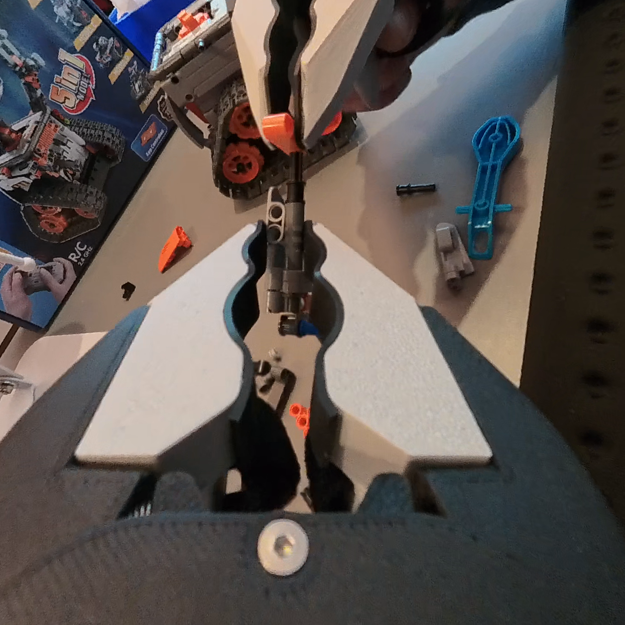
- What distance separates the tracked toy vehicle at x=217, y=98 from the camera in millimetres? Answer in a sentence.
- I'd say 300 millimetres.
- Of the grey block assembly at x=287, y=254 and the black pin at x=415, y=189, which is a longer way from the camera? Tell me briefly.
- Probably the black pin.
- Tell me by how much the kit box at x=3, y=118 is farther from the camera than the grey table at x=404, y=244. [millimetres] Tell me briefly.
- 86 millimetres.
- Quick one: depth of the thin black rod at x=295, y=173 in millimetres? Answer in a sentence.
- The thin black rod at x=295, y=173 sits about 138 millimetres away.
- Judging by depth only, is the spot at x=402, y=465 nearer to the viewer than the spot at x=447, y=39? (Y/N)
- Y.
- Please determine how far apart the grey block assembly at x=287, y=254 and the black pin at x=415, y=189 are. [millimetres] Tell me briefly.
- 151 millimetres
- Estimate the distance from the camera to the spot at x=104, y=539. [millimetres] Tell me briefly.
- Around 52 millimetres.
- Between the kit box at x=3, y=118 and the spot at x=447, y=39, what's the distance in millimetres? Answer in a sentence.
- It comes to 399 millimetres.
